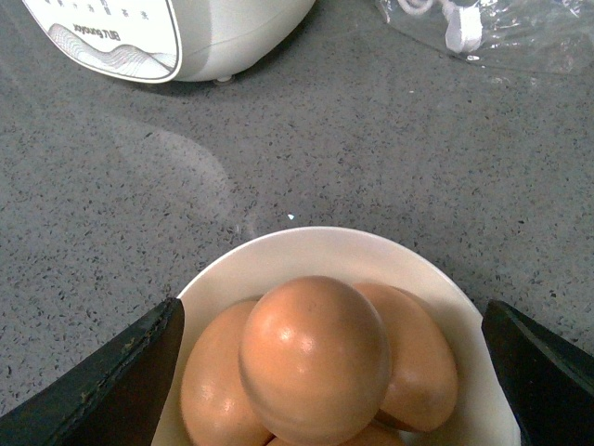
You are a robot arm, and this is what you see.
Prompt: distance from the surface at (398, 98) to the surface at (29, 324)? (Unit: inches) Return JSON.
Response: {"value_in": 10.9}

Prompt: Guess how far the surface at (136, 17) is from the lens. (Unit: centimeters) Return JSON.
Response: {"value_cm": 23.3}

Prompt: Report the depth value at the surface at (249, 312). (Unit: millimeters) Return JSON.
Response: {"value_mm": 140}

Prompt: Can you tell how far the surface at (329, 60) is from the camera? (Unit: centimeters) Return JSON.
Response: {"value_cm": 31.3}

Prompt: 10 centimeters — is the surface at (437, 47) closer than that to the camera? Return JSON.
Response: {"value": false}

